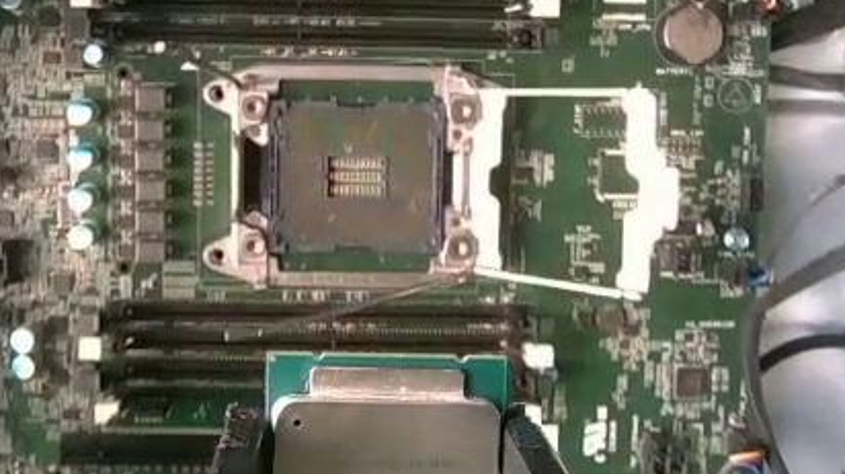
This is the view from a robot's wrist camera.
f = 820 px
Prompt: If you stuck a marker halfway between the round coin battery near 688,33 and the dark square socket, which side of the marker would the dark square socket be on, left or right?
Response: Left

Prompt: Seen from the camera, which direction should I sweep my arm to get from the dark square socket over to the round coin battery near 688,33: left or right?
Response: Right

